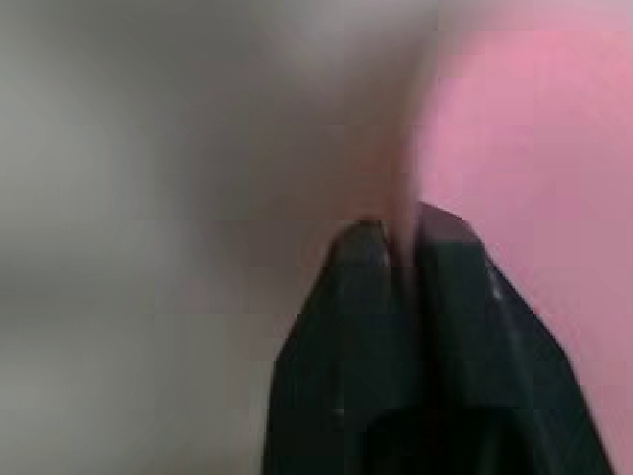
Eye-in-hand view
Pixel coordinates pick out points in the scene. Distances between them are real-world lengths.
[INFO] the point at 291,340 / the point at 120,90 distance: 7.3 cm.
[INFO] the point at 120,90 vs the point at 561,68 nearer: The point at 120,90.
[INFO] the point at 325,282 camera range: 7.5 cm.
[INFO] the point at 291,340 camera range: 6.8 cm.
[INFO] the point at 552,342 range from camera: 6.6 cm.
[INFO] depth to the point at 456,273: 7.2 cm.
